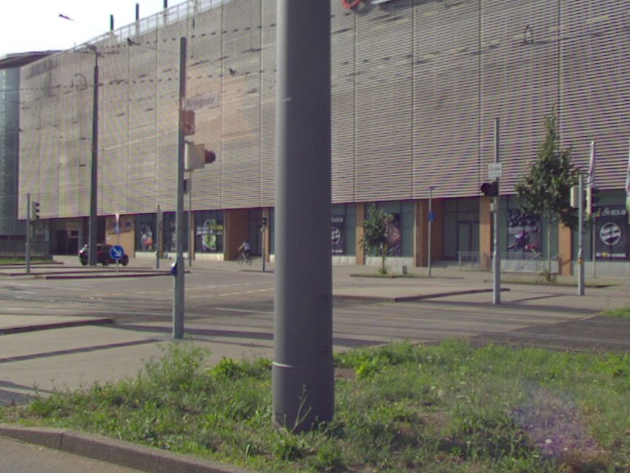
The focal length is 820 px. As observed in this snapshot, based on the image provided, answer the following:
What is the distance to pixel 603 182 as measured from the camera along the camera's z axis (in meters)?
44.3

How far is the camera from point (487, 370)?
994 centimetres

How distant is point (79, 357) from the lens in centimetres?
1051

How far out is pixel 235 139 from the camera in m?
69.3

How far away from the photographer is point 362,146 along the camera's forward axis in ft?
189

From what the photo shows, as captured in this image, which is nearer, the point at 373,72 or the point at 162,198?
the point at 373,72

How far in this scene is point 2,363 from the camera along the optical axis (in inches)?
389

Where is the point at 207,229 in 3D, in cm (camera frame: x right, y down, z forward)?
(-958, -65, 7216)

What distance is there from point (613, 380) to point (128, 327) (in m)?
8.76

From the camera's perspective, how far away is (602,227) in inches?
1432

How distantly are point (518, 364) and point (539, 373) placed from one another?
255mm

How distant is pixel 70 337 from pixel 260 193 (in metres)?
53.4

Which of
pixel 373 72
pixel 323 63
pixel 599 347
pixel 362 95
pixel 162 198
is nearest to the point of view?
pixel 323 63

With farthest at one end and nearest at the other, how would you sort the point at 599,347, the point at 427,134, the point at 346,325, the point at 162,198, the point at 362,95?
the point at 162,198 > the point at 362,95 > the point at 427,134 > the point at 346,325 > the point at 599,347

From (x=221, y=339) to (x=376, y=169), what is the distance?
4539 cm

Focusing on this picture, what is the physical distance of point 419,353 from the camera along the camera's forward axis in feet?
36.6

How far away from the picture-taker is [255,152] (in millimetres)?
67409

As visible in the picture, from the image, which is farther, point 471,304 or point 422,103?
point 422,103

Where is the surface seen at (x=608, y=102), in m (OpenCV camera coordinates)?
(15.55, -6.94, 44.15)

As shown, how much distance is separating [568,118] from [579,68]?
2.77m

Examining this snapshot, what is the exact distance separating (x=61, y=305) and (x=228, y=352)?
11.5 m

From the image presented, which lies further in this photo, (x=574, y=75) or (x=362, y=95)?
(x=362, y=95)

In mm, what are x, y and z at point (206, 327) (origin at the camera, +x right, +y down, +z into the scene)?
(-2038, 1652, 15259)
